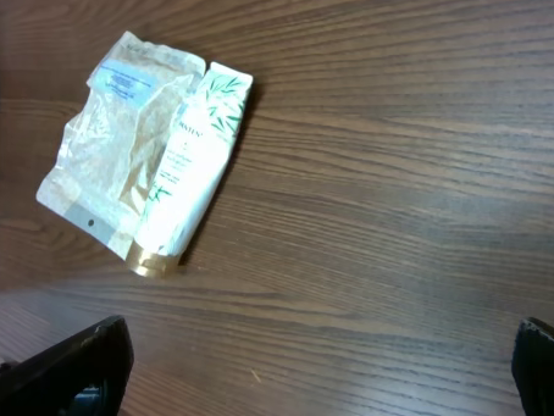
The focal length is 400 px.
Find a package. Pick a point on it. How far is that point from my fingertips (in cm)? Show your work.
Where the fingertips would meet: at (318, 339), depth ≈ 9.5 cm
Package: at (148, 75), depth ≈ 40.5 cm
Ahead = object depth - fingertip depth = 40.5 - 9.5 = 31.0 cm
Right of the fingertips ≈ -17.6 cm
Down from the fingertips ≈ -15.8 cm
Straight-line distance = √(ahead² + right² + down²) = √(31.0² + (-17.6)² + (-15.8)²) = 39.0 cm
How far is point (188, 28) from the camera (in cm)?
41.2
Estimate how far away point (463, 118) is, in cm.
29.6
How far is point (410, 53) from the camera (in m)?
0.314
